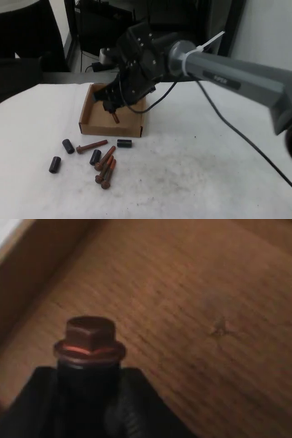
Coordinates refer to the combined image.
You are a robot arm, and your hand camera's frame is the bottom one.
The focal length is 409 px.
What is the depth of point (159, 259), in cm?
18.6
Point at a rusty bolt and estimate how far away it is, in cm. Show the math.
Position in the image: (90, 340)
Edge pixels: (59, 340), (118, 340)
Span in the image = 118 - 59 = 59 px
Real span ≈ 1.6 cm
Distance = focal length × real span / span in the image = 409 × 1.6 / 59 = 11.1 cm
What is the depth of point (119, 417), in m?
0.107
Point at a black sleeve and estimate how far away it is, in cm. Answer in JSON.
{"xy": [88, 423], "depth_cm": 10.3}
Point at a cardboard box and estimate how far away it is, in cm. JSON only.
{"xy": [32, 261], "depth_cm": 17.6}
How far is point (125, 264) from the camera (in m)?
0.190
